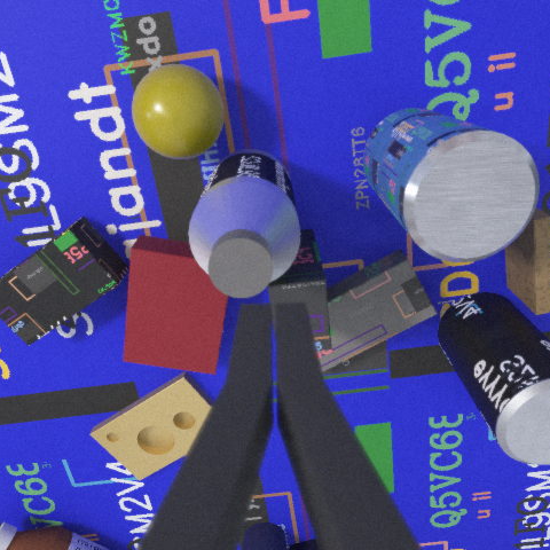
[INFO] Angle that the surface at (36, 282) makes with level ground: 0°
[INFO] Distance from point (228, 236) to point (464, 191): 11 cm
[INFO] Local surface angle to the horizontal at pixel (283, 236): 59°
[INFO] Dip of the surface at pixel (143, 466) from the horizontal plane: 0°
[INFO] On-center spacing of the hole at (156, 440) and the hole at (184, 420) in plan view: 3 cm
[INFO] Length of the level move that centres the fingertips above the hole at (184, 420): 25 cm
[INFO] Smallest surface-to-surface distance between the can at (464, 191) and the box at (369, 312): 4 cm
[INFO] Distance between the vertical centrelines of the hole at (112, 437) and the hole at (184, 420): 7 cm
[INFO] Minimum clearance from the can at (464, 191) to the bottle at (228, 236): 5 cm
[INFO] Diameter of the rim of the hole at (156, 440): 3 cm
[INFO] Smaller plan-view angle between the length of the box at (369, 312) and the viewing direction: 60°
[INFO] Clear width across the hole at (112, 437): 1 cm
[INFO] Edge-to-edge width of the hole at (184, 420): 2 cm
